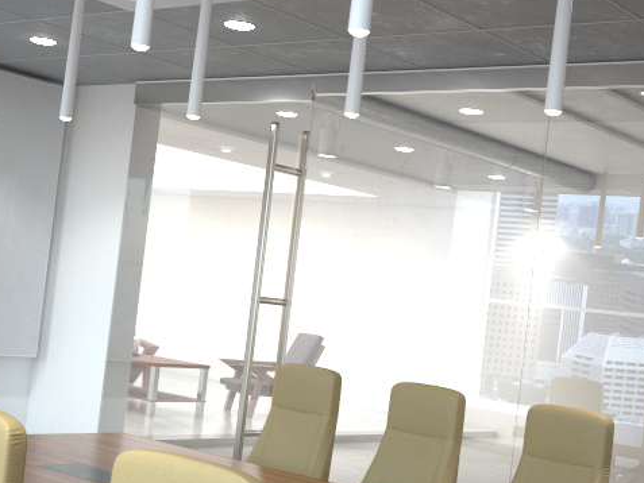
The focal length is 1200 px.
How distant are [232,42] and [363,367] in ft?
8.22

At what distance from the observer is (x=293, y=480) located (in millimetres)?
5789

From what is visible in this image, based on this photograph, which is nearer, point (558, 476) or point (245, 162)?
point (558, 476)

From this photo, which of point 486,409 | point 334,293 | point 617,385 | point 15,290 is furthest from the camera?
point 15,290

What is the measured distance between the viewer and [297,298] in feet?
29.9

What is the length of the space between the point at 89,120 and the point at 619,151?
5.13 meters

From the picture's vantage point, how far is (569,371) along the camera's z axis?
7715 millimetres

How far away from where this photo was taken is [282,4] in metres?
7.14

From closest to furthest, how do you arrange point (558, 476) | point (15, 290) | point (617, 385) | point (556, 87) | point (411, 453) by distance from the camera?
1. point (556, 87)
2. point (558, 476)
3. point (411, 453)
4. point (617, 385)
5. point (15, 290)

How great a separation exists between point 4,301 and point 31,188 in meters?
1.04

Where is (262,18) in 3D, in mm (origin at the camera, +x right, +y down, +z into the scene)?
(-376, -1404, 7541)

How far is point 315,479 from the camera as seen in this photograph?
19.4 ft

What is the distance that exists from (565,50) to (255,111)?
197 inches

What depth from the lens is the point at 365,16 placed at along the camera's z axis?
377 cm

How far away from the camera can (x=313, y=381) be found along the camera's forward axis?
6.71 meters

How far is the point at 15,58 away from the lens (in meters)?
9.94

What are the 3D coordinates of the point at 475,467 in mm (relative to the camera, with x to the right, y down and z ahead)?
(1027, 1513, 8045)

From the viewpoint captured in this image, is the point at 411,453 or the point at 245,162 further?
the point at 245,162

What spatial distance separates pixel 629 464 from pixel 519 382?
35.3 inches

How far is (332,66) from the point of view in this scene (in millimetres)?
8860

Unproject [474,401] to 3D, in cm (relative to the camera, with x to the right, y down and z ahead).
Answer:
(102, 108, 810)

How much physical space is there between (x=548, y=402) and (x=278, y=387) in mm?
1946
